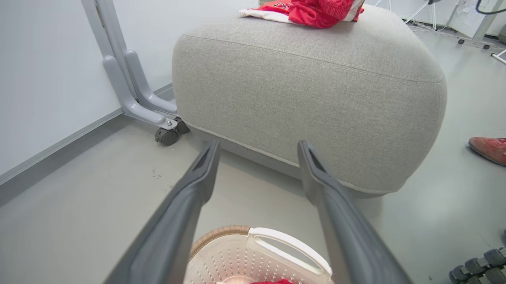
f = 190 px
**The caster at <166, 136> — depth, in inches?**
About 22.6 in from the camera.

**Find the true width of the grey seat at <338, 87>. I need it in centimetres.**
About 29.9 cm.

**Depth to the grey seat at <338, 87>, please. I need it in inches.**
The grey seat at <338, 87> sits about 11.8 in away.

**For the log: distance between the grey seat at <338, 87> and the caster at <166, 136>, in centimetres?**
48.2 cm

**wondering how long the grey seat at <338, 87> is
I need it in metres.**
0.508 m, roughly.

